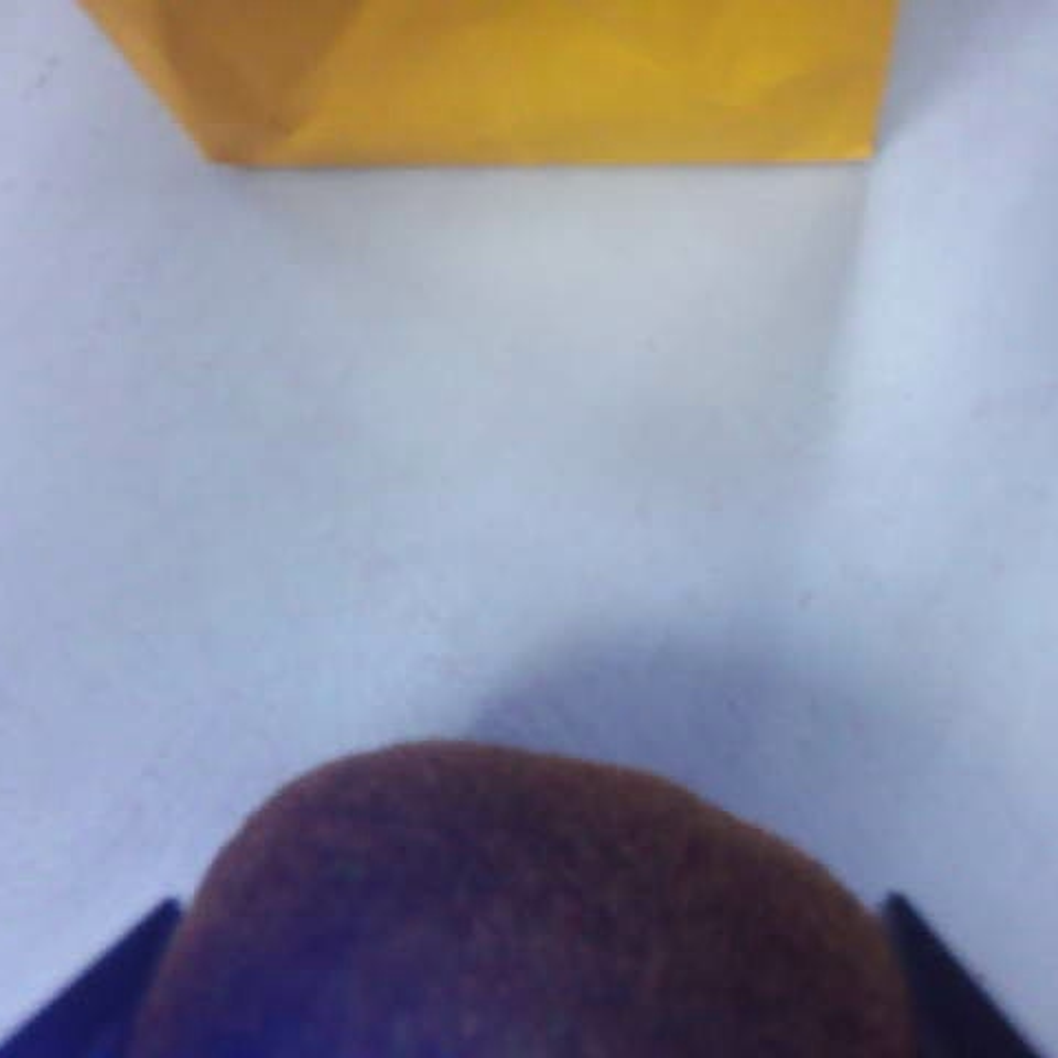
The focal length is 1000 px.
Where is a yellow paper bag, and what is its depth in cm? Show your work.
Position in the image: (276, 82)
Edge pixels: (148, 82), (882, 82)
Apparent size = 882 − 148 = 734 px
Real size ≈ 9.3 cm
Distance from the camera = focal length × real size ÷ apparent size = 1000 × 9.3 ÷ 734 = 12.7 cm
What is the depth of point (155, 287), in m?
0.15
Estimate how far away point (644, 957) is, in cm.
7.4
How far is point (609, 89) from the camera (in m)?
0.12
